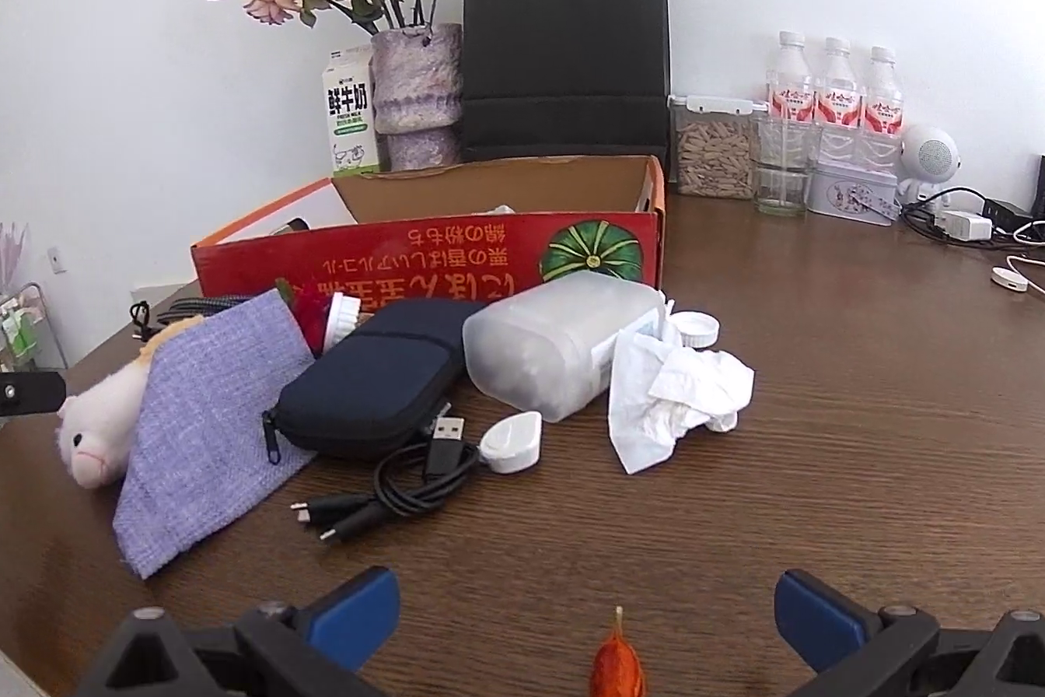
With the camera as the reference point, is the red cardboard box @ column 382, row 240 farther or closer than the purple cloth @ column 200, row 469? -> farther
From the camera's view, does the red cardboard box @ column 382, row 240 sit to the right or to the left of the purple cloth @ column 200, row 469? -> right
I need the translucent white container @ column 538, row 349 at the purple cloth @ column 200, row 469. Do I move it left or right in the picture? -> left
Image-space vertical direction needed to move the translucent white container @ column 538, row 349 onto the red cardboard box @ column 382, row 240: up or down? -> up
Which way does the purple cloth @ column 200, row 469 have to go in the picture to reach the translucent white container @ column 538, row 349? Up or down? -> up
